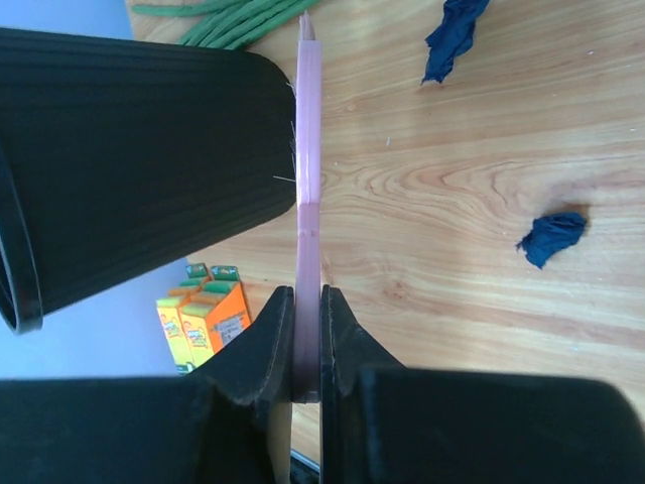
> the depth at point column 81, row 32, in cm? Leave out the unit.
61.8
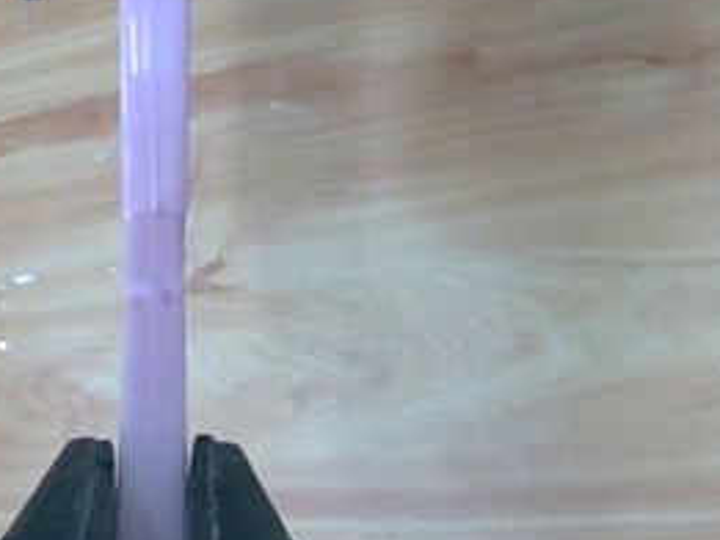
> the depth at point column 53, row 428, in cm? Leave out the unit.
42.3
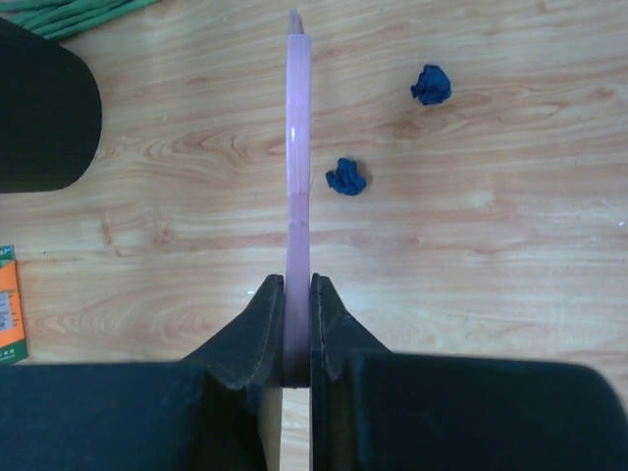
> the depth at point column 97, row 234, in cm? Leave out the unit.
51.4
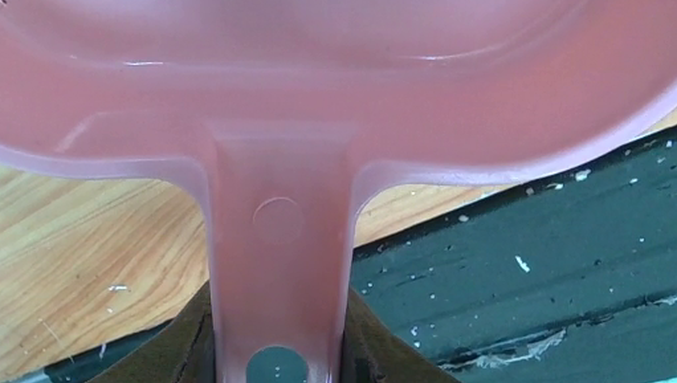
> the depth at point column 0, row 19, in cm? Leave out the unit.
11.1
